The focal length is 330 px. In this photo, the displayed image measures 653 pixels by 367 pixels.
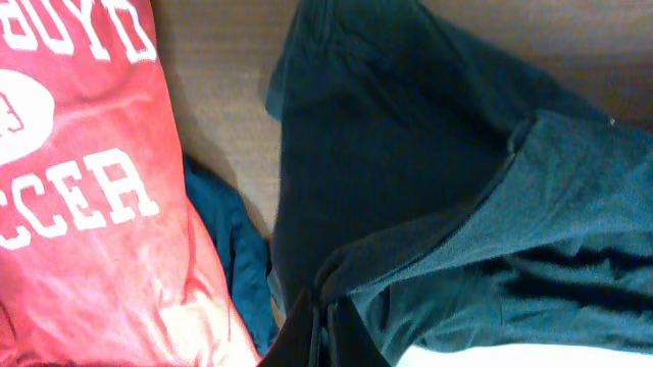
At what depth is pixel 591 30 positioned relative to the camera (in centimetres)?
22.1

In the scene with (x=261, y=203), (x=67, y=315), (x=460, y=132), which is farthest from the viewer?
(x=67, y=315)

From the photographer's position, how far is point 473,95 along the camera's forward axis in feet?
0.751

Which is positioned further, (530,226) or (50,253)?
(50,253)

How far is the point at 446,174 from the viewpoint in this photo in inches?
9.27

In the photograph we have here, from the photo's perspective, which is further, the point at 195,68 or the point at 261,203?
the point at 261,203

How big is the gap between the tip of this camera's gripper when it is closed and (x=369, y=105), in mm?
171

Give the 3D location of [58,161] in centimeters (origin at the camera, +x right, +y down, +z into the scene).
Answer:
(-19.0, -1.6, 23.2)

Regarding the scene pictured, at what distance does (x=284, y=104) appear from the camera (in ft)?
0.778

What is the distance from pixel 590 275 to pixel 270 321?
0.265 meters

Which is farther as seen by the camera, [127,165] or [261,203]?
[261,203]

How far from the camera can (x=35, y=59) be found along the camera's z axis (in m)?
0.204

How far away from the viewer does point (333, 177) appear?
23.6 cm

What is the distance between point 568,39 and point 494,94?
0.199ft

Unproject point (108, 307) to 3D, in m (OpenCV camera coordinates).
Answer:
(-0.187, 0.105, 0.280)

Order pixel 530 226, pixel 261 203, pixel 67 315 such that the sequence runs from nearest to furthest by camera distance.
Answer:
pixel 530 226 → pixel 261 203 → pixel 67 315

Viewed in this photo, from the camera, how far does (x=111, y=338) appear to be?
0.964 ft

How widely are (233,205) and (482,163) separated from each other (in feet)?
0.615

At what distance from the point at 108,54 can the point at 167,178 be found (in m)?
0.086

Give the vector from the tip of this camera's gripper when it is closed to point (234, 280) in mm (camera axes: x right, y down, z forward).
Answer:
(-76, 46, 176)

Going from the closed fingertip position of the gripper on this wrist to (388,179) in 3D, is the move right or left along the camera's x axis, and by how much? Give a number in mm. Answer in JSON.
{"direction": "right", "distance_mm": 44}

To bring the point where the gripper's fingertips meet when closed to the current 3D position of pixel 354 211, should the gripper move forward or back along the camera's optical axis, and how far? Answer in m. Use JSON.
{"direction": "forward", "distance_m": 0.139}

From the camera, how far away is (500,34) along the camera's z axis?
22.3 cm

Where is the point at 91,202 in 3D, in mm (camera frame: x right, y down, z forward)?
(-173, 13, 241)

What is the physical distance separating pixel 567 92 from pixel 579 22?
0.045 meters

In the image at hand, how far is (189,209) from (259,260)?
0.223 feet

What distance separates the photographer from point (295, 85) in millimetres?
234
